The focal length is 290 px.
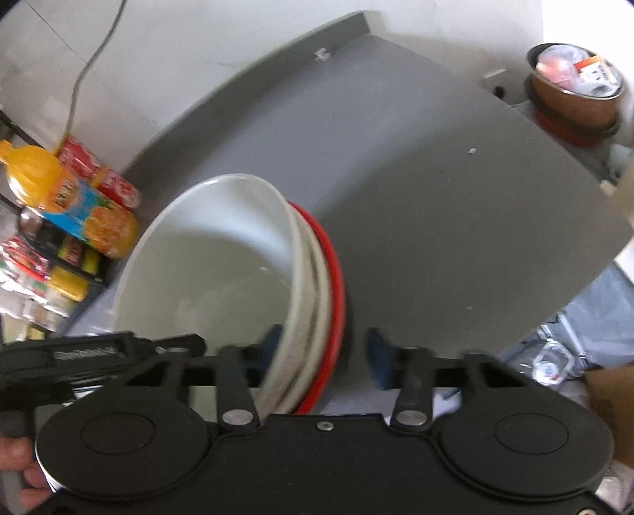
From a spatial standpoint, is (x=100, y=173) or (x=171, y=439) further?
(x=100, y=173)

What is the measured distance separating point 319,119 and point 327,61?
0.557 ft

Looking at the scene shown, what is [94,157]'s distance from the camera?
1.269 feet

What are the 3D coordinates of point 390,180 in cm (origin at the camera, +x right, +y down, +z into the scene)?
(5.8, -7.4, 25.6)

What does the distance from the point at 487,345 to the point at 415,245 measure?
94mm

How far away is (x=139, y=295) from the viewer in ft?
0.554

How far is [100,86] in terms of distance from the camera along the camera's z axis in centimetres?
31.9

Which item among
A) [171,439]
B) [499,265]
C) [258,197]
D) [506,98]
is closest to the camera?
[171,439]

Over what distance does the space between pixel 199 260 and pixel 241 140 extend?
10.58 inches

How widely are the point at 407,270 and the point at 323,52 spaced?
1.373 feet

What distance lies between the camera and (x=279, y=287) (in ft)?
0.626

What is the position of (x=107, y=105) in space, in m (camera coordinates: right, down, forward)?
(-0.380, -0.272, 0.350)

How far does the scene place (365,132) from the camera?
296mm

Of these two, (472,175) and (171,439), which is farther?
(472,175)

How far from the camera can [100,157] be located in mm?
416

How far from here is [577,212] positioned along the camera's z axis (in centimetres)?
17.1

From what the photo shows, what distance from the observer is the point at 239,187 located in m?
0.159

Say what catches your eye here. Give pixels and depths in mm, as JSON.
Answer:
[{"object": "grey worktop", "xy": [435, 197], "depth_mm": 230}]
